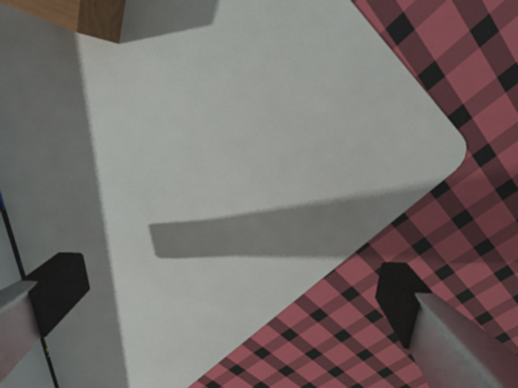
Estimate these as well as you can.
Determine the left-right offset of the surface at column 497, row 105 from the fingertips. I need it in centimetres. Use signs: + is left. -9.6
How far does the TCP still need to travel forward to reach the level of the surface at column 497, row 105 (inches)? 0.7
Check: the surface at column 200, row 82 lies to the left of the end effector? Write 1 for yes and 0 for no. 1
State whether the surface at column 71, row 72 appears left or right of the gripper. left
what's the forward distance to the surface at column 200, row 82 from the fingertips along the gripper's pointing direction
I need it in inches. 0.6
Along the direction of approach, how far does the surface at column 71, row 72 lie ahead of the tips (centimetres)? 1.5
